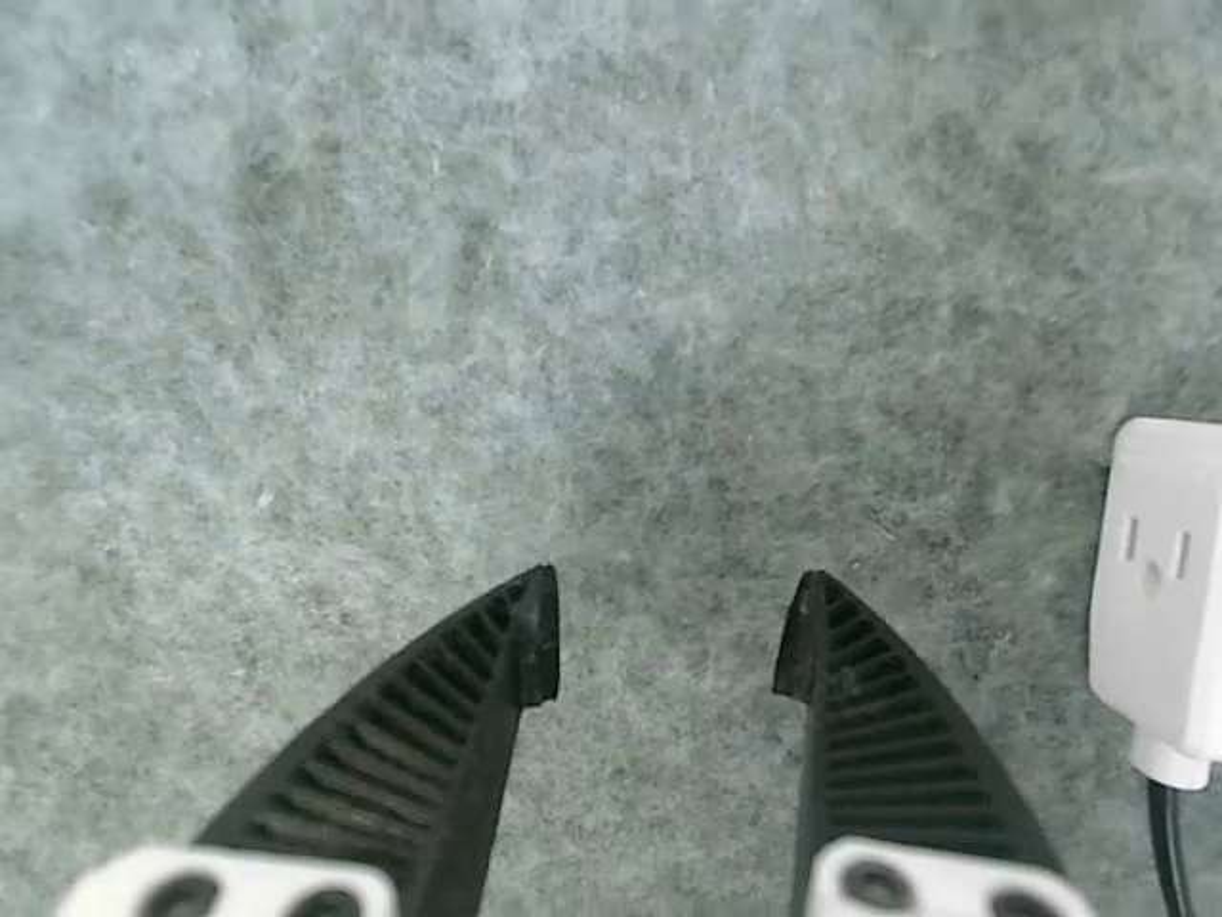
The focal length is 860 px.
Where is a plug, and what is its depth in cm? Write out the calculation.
Position in the image: (1156, 597)
Opposite edges: (1156, 419), (1156, 780)
Span in the image = 780 − 419 = 361 px
Real span ≈ 5.8 cm
Depth = focal length × real span ÷ span in the image = 860 × 5.8 ÷ 361 = 13.8 cm
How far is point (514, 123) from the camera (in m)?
0.140
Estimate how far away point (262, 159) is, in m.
0.138
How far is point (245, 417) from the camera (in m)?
0.142
